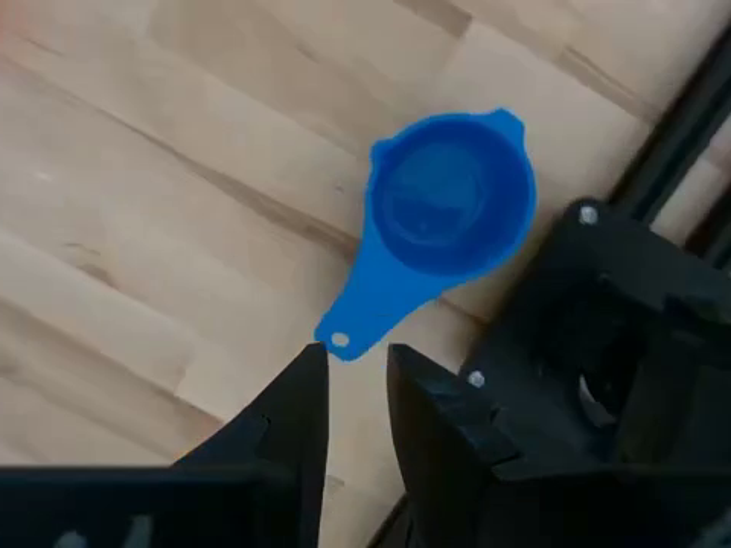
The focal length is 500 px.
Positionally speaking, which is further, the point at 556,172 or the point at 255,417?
the point at 556,172

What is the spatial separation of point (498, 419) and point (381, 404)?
246 mm

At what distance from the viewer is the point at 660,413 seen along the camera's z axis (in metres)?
0.17

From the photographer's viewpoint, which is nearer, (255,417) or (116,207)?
(255,417)

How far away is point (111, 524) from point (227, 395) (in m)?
0.28

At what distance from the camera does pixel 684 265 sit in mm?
279

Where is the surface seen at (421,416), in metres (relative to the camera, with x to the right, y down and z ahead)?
(0.009, 0.025, 0.087)

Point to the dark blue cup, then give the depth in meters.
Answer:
(451, 194), 0.282 meters

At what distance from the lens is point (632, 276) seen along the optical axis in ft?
0.90

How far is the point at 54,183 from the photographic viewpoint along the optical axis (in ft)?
0.88

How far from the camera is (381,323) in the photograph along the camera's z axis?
252 mm

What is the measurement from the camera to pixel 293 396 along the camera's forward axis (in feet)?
0.25

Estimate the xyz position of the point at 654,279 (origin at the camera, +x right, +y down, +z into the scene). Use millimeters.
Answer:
(151, 3, 277)

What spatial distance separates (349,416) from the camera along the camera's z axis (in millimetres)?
312

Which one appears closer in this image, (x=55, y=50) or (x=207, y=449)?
(x=207, y=449)

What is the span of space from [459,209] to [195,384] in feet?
0.63

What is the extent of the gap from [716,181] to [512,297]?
0.12m

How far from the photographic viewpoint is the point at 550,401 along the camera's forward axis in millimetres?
296
